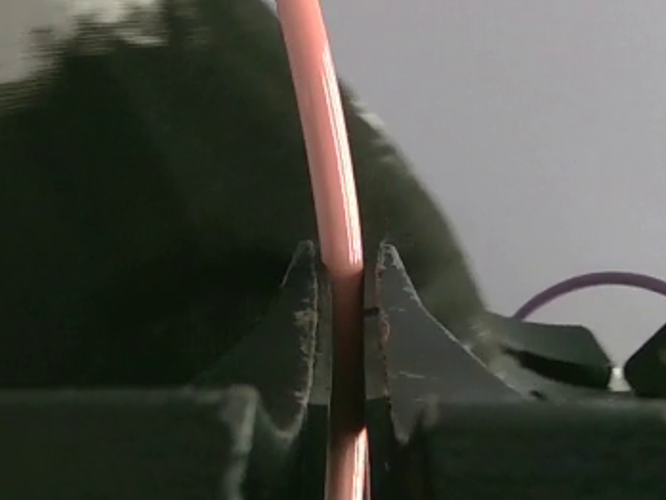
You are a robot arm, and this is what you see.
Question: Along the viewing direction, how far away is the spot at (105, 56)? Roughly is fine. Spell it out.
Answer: sixteen centimetres

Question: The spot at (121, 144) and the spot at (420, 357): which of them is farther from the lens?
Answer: the spot at (121, 144)

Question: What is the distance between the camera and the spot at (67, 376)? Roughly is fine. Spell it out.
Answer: sixteen centimetres

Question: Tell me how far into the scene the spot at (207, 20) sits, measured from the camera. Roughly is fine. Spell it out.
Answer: seventeen centimetres

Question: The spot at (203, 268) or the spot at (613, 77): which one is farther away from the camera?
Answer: the spot at (613, 77)

